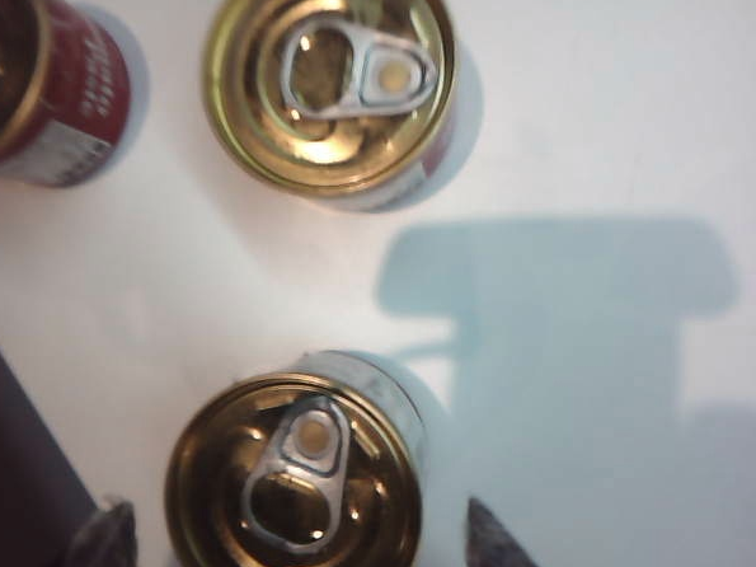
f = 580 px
the can seen at (295,485) left-right offset: left 0.4 centimetres
